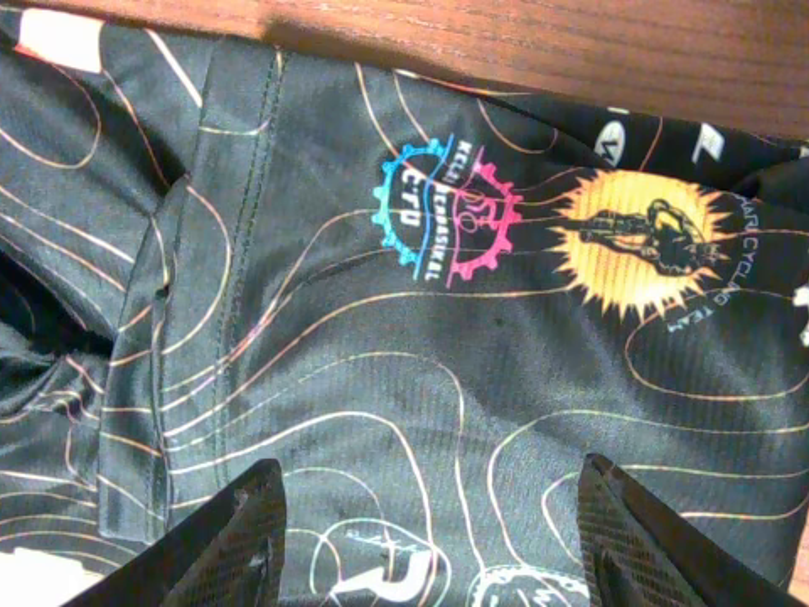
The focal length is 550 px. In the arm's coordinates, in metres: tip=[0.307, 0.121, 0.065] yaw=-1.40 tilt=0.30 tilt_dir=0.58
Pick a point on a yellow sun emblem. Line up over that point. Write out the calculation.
Yellow sun emblem: at (637, 225)
Going straight down, the gripper lands at: (451, 405)
Gap right in the picture ≈ 0.043 m
Gap up in the picture ≈ 0.047 m
Picture right, in the arm's axes = (cos(yaw), sin(yaw)) = (cos(-1.40), sin(-1.40)) = (0.170, -0.985)
Picture up, in the arm's axes = (-sin(yaw), cos(yaw)) = (0.985, 0.170)
Move = gap right × picture right + gap up × picture up = 0.043 × (0.170, -0.985) + 0.047 × (0.985, 0.170) = (0.054, -0.034) m
Target = tip + move = (0.307, 0.121) + (0.054, -0.034) = (0.361, 0.087) m
Distance to move = √(0.054² + (-0.034)²) = 0.064 m
Lined up to begin with (within 0.02 m)? 0.064 ≥ 0.02, so no
